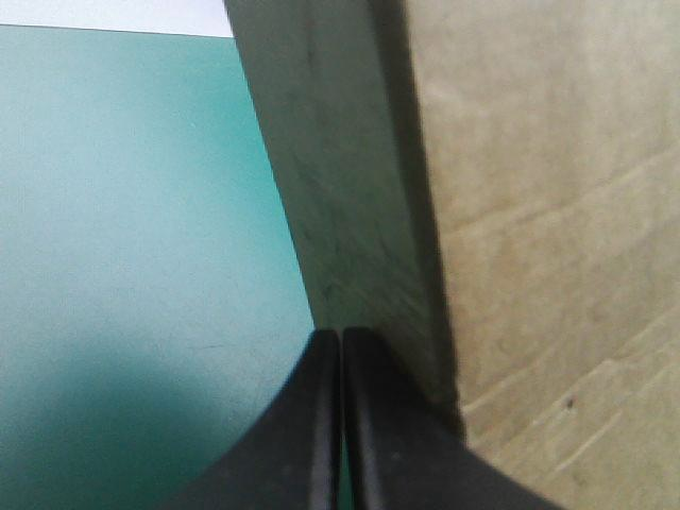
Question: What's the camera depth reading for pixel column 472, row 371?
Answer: Approximately 0.09 m.

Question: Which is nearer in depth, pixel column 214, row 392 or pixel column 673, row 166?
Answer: Pixel column 673, row 166.

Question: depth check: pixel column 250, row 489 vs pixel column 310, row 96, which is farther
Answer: Pixel column 310, row 96.

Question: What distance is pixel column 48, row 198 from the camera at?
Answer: Approximately 0.41 m.

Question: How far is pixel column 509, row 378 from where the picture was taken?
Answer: Approximately 0.09 m.

